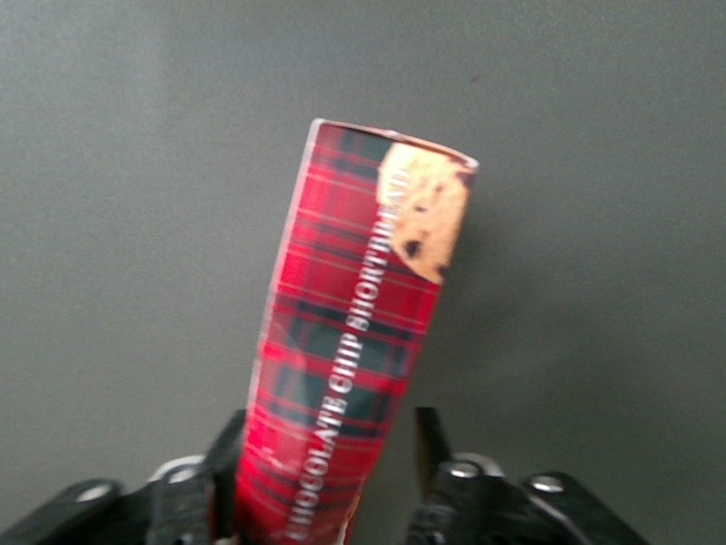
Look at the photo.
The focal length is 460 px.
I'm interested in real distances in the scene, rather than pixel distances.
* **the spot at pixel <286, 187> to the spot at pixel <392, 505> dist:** 0.149 m.
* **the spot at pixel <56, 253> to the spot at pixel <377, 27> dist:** 0.160 m.
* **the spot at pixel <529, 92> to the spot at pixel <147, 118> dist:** 0.154 m.
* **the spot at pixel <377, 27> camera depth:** 0.180 m.
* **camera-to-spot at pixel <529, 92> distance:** 0.183 m.
